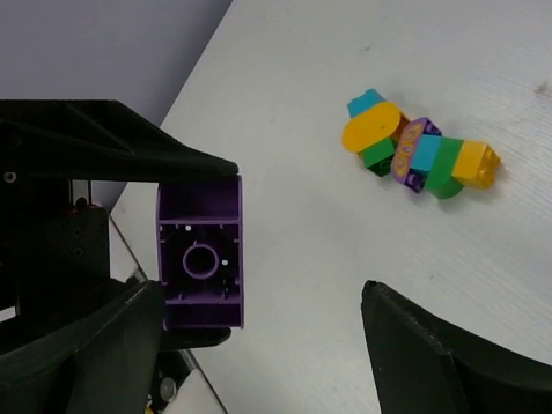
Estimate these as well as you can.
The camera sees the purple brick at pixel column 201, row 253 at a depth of 17.2 cm.
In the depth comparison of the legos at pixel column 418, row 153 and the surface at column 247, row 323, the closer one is the legos at pixel column 418, row 153.
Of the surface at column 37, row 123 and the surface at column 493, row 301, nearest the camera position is the surface at column 37, row 123.
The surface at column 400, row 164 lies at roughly 41.1 cm from the camera.
